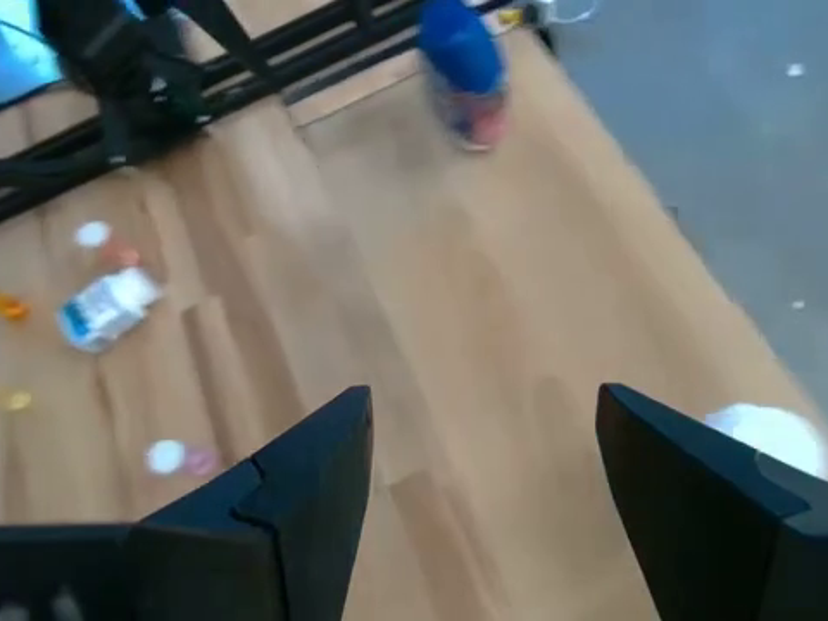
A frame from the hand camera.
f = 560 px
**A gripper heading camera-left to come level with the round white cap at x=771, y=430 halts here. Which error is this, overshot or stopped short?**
overshot

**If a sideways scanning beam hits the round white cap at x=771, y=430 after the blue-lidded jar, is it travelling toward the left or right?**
right

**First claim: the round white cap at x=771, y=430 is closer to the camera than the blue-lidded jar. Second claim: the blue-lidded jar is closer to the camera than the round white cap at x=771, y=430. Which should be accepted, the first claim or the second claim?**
the first claim

